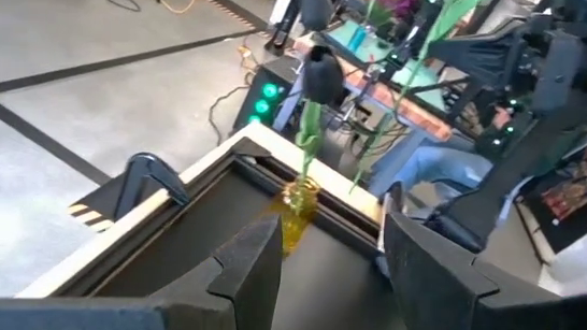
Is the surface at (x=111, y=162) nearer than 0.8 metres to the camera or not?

no

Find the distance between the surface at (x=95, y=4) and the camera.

roughly 2.81 metres

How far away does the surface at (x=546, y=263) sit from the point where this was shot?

roughly 2.86 metres

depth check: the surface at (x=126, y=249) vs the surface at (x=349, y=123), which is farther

the surface at (x=349, y=123)

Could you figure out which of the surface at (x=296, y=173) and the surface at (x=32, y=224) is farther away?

the surface at (x=32, y=224)

